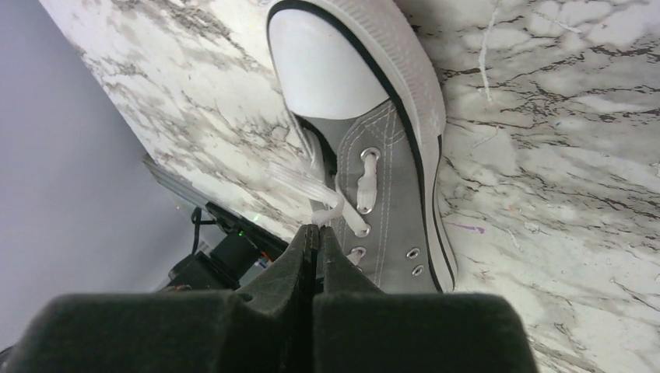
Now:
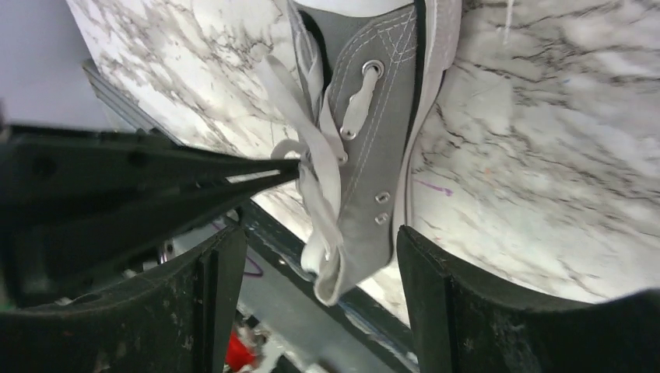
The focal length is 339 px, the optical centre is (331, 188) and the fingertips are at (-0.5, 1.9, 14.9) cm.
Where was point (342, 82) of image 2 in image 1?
[347, 170]
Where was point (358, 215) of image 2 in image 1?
[395, 273]
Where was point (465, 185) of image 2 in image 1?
[494, 222]
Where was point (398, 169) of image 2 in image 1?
[421, 226]
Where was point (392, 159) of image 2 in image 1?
[412, 221]
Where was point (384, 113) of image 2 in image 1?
[392, 186]
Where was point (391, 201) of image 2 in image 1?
[424, 252]
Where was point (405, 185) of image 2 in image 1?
[436, 231]
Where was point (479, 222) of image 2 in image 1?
[520, 254]
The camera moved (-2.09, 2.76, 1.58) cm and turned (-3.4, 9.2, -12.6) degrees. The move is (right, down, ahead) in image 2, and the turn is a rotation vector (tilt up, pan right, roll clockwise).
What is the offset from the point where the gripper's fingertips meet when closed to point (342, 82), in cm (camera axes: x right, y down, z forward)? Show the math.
In image 1: (347, 170)
Lens distortion: small
Without the rotation = (347, 170) rotated by (3.4, -9.2, 12.6) degrees = (299, 148)
Disparity in y = 148 - 82 = 66 px
Pixels from centre = 148 - 188 = -40 px
Depth = (focal length * move down - pixels from centre * move ahead) / disparity = (339 * 2.76 - (-40) * 1.58) / 66 = (935.64 - (-63.2)) / 66 = 998.84 / 66 = 15.1 cm
Right of the camera = (x - centre x) * depth / focal length = (342 - 331) * 15.1 / 339 = 0.5 cm
Down from the camera = (y - centre y) * depth / focal length = (82 - 188) * 15.1 / 339 = -4.7 cm
From the fingertips = (right, down, depth) - fingertips = (0.5, -4.7, 15.1) - (-0.5, 1.9, 14.9) = (1.0, -6.6, 0.2) cm
Would the fingertips close on that exact spot? no
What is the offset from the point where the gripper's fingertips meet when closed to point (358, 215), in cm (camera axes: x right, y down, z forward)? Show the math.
In image 1: (395, 273)
Lens distortion: small
Without the rotation = (395, 273) rotated by (3.4, -9.2, 12.6) degrees = (322, 257)
Disparity in y = 257 - 215 = 42 px
Pixels from centre = 257 - 188 = 69 px
Depth = (focal length * move down - pixels from centre * move ahead) / disparity = (339 * 2.76 - 69 * 1.58) / 42 = (935.64 - 109.02) / 42 = 826.62 / 42 = 19.7 cm
Right of the camera = (x - centre x) * depth / focal length = (358 - 331) * 19.7 / 339 = 1.6 cm
Down from the camera = (y - centre y) * depth / focal length = (215 - 188) * 19.7 / 339 = 1.6 cm
From the fingertips = (right, down, depth) - fingertips = (1.6, 1.6, 19.7) - (-0.5, 1.9, 14.9) = (2.1, -0.3, 4.8) cm
Would the fingertips close on that exact spot? no
